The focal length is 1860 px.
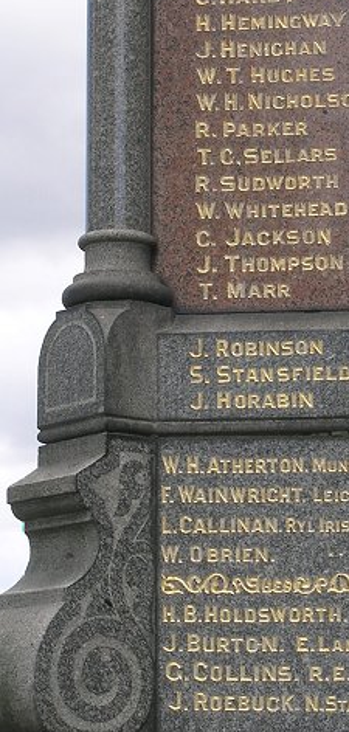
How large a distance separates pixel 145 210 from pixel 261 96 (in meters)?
0.74

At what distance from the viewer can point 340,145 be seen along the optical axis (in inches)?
328

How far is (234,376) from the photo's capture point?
7.97 meters

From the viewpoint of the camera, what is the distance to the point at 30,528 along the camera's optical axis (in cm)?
812

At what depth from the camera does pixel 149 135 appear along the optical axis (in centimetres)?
838

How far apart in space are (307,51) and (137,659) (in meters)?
2.83

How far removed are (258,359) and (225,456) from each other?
45 centimetres

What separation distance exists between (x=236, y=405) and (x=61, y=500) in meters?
0.84

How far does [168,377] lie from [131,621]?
106 cm

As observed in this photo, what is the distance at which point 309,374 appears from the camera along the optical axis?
7.94m

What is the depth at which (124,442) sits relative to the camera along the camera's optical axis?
785cm

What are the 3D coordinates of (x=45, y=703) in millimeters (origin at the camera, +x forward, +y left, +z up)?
(7529, 522, -1367)

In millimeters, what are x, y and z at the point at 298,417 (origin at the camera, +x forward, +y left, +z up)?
(7863, -525, -220)

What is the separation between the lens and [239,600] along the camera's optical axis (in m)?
7.69

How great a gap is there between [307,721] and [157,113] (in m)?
2.81

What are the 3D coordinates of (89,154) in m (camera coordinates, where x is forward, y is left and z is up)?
(8.40, 0.38, 0.95)

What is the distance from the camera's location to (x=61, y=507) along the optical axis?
25.9ft

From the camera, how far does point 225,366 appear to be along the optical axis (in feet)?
26.2
